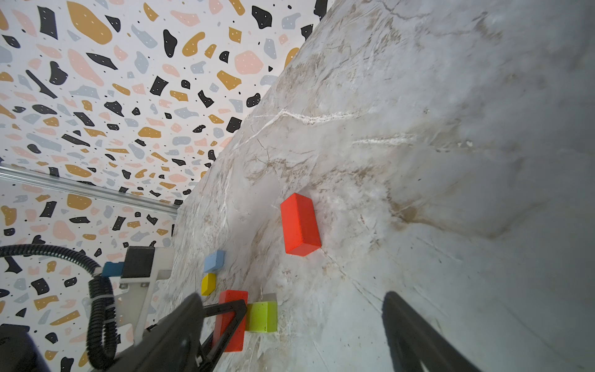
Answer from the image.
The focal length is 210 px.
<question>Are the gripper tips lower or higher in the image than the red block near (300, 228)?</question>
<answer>lower</answer>
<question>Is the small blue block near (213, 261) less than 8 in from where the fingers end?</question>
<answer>no</answer>
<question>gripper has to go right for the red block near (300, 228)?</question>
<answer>yes</answer>
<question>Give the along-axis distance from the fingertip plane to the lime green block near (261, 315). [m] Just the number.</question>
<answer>0.098</answer>
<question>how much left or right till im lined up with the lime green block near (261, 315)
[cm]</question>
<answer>3.7 to the left</answer>
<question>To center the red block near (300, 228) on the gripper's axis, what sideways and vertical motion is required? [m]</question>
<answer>0.010 to the right, then 0.052 down</answer>
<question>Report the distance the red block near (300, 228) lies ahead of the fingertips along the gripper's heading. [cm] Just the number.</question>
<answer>11.8</answer>
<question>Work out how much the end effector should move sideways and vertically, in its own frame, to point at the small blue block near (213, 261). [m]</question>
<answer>0.151 to the left, then 0.222 down</answer>
